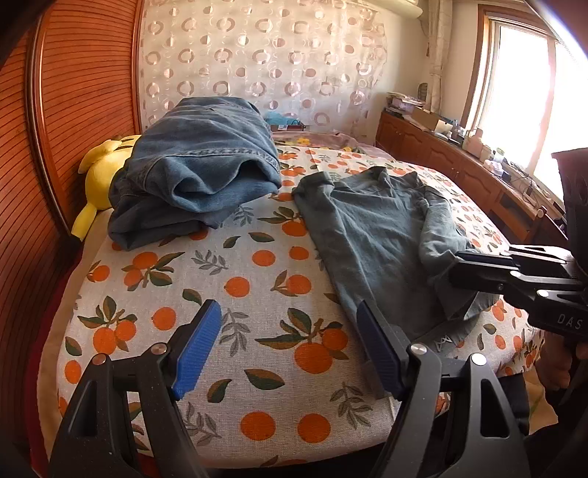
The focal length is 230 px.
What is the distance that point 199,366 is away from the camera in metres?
0.080

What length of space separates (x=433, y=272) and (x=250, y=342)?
172 mm

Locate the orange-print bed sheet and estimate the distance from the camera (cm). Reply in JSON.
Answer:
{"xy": [235, 279], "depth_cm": 19.1}

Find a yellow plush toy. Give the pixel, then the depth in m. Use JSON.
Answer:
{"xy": [99, 173], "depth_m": 0.460}

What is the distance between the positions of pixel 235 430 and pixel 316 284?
0.136m

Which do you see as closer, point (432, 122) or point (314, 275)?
point (314, 275)

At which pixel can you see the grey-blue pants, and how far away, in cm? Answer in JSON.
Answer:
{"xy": [382, 228], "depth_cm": 25.3}

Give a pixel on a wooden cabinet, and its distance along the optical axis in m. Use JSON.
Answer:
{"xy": [459, 173], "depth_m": 1.199}

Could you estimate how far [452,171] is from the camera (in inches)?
49.83

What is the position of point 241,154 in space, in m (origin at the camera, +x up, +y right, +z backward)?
(0.076, -0.039, -0.173)

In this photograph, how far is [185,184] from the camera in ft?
0.496

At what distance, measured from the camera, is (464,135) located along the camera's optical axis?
4.328 feet

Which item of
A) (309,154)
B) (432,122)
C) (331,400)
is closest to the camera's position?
(331,400)

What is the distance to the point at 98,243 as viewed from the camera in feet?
1.414

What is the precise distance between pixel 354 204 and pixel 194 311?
0.228 m

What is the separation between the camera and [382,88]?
1.729m

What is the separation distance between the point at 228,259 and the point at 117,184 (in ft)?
0.548

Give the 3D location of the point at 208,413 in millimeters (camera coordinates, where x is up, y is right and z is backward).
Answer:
(-105, -51, -109)

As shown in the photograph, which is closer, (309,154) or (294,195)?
(294,195)

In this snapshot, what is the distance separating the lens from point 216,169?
0.166m

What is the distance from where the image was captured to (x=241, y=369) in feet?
0.447
